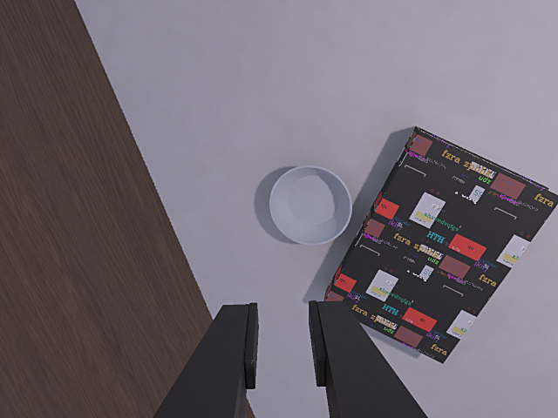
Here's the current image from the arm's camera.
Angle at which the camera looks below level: 69°
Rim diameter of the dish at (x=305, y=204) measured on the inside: 0.082 m
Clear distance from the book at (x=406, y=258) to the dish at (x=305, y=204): 0.016 m
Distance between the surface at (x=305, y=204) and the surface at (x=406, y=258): 0.120 m
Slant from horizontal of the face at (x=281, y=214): 58°
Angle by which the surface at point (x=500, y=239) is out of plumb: 90°
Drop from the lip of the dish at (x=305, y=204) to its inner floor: 0.022 m
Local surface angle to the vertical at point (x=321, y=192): 90°
